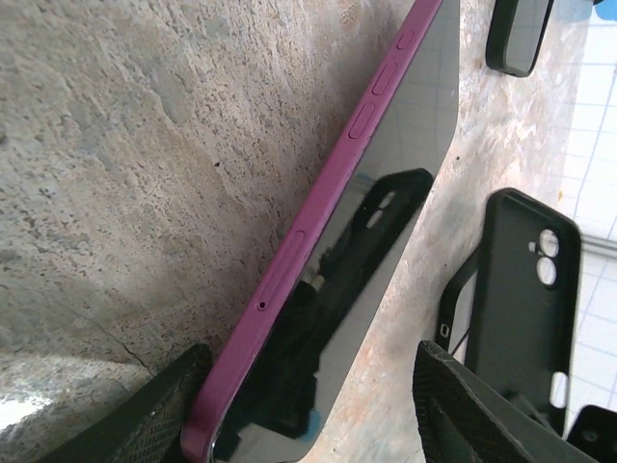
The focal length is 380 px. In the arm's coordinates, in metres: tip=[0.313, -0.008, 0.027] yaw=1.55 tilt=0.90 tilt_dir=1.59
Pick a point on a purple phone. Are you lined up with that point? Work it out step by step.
Purple phone: pixel (266, 397)
Where the gripper would land if it went straight down: (300, 356)
Error right in the image ≈ -0.014 m
Error up in the image ≈ -0.001 m
Image right, in the arm's axes = (cos(yaw), sin(yaw)) = (cos(1.55), sin(1.55)) = (0.021, 1.000)
Image up, in the arm's axes = (-sin(yaw), cos(yaw)) = (-1.000, 0.021)
Move = error right · image right + error up · image up = -0.014 · (0.021, 1.000) + (-0.001) · (-1.000, 0.021) = (0.001, -0.014) m
Goal = tip + move = (0.313, -0.008) + (0.001, -0.014) = (0.314, -0.022) m
Distance to move = √(0.001² + (-0.014)²) = 0.014 m
Lined up (within 0.02 m)? 0.014 < 0.02, so yes
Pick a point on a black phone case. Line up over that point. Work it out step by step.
Black phone case: pixel (522, 325)
Where the gripper would land if it went straight down: (300, 356)
Error right in the image ≈ 0.140 m
Error up in the image ≈ -0.063 m, after correcting for the viewing angle (in raw pixels, the point is above the landing spot)
Image right, in the arm's axes = (cos(yaw), sin(yaw)) = (cos(1.55), sin(1.55)) = (0.021, 1.000)
Image up, in the arm's axes = (-sin(yaw), cos(yaw)) = (-1.000, 0.021)
Move = error right · image right + error up · image up = 0.140 · (0.021, 1.000) + (-0.063) · (-1.000, 0.021) = (0.066, 0.139) m
Goal = tip + move = (0.313, -0.008) + (0.066, 0.139) = (0.379, 0.131) m
Distance to move = √(0.066² + 0.139²) = 0.154 m
Lined up already (within 0.02 m)? 0.154 ≥ 0.02, so no
